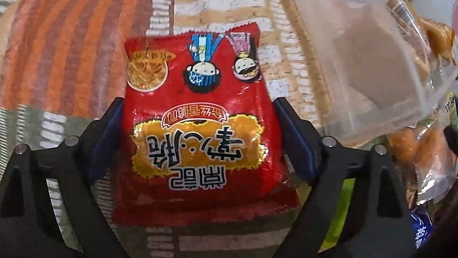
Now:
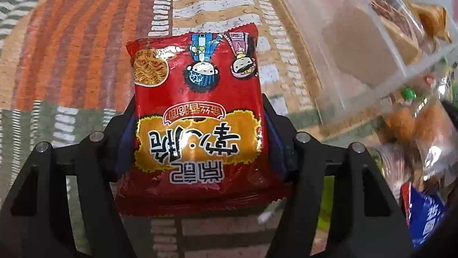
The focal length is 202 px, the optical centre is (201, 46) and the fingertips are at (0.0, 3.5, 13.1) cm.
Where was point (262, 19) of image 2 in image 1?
[273, 24]
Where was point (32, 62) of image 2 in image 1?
[19, 56]
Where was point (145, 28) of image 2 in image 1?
[142, 24]
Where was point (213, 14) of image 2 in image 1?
[220, 14]
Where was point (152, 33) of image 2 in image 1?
[151, 32]
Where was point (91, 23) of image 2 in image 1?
[82, 15]
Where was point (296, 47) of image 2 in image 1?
[307, 57]
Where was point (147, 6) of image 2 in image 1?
out of view
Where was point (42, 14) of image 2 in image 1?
[32, 2]
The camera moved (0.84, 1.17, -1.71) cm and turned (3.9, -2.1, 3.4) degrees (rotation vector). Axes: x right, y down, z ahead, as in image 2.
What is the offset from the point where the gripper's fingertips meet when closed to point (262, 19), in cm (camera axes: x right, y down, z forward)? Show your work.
In image 1: (273, 24)
Lens distortion: small
With the camera's turn undone = (273, 24) rotated by (-3.9, 2.1, -3.4) degrees = (280, 33)
Parallax in x = 280 - 262 = 18 px
Pixels from centre = 280 - 201 = 79 px
Depth = (focal length * move right - pixels from centre * move ahead) / parallax = (202 * 0.84 - 79 * (-1.71)) / 18 = (169.68 - (-135.09)) / 18 = 304.77 / 18 = 16.9 cm
Right of the camera: about 5.3 cm
Down from the camera: about -2.3 cm
From the fingertips = (right, down, depth) - fingertips = (5.3, -2.3, 16.9) - (0.0, 3.5, 13.1) = (5.3, -5.8, 3.8) cm
Would the fingertips close on that exact spot? no
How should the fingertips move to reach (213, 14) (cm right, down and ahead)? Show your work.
In image 1: (220, 14)
Lens distortion: small
With the camera's turn undone = (220, 14) rotated by (-3.9, 2.1, -3.4) degrees = (226, 27)
Parallax in x = 226 - 213 = 13 px
Pixels from centre = 226 - 201 = 25 px
Depth = (focal length * move right - pixels from centre * move ahead) / parallax = (202 * 0.84 - 25 * (-1.71)) / 13 = (169.68 - (-42.75)) / 13 = 212.43 / 13 = 16.3 cm
Right of the camera = (x - centre x) * depth / focal length = (213 - 201) * 16.3 / 202 = 1.0 cm
Down from the camera = (y - centre y) * depth / focal length = (14 - 46) * 16.3 / 202 = -2.6 cm
From the fingertips = (right, down, depth) - fingertips = (1.0, -2.6, 16.3) - (0.0, 3.5, 13.1) = (1.0, -6.1, 3.2) cm
Would the fingertips close on that exact spot? no
